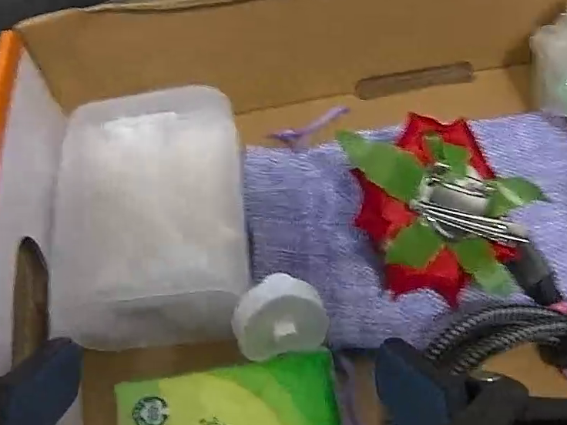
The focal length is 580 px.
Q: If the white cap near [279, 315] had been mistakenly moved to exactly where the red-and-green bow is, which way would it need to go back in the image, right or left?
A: Left
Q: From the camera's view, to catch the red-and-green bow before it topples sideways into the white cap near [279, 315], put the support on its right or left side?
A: Left
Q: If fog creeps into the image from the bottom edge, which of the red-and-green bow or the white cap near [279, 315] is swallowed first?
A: The white cap
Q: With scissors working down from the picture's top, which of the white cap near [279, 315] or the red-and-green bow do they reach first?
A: The red-and-green bow
